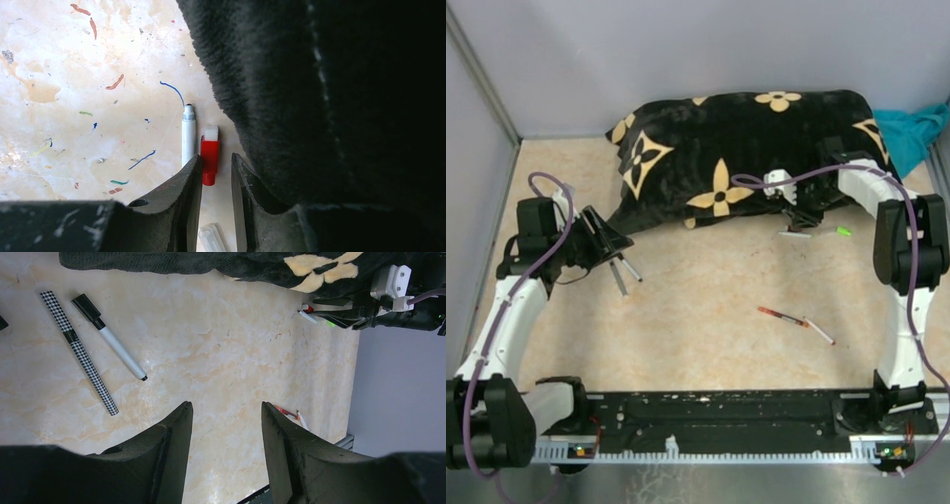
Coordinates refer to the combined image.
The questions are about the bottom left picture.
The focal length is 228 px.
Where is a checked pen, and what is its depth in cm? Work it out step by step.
Location: (78, 352)
Edge pixels: (45, 291), (116, 413)
Size in pixels = √((116 − 45)² + (413 − 291)²) = 141 px
Physical size ≈ 12.9 cm
Distance from the camera = focal length × physical size ÷ size in pixels = 228 × 12.9 ÷ 141 = 20.9 cm
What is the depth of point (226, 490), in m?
0.400
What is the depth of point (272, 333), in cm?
42.4
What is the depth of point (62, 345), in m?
0.208
